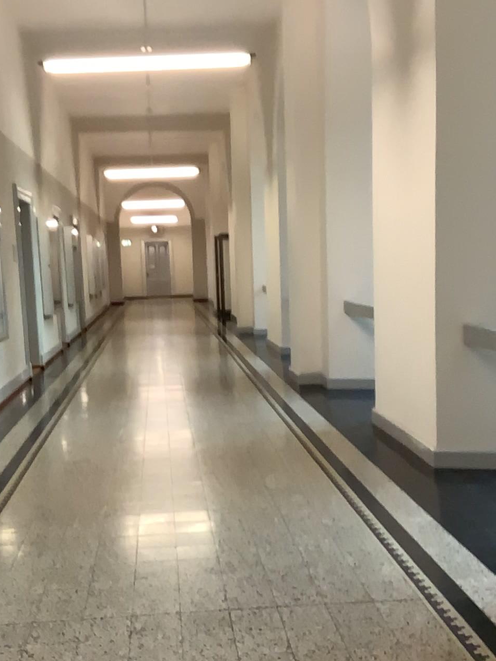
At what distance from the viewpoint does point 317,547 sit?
4.09 meters

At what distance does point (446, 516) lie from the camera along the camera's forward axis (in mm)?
4472

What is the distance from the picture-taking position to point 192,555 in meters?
4.03

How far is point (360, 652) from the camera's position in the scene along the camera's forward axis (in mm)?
3006

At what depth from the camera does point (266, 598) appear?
3.51m

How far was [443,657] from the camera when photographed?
2963 millimetres
